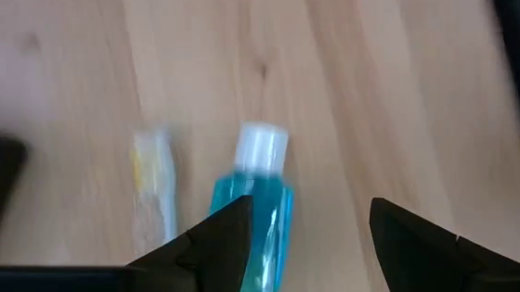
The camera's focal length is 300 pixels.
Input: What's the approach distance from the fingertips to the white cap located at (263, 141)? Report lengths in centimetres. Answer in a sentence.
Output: To be level with the white cap located at (263, 141), the gripper must still advance 4.1cm.
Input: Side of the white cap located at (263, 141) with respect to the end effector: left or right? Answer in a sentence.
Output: For alignment with the white cap located at (263, 141), the direction of travel is left.
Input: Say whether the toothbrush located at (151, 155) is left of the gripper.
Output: Yes.
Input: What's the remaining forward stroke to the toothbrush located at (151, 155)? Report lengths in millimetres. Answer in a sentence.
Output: For the fingertips to be even with the toothbrush located at (151, 155), the arm must advance 51mm.
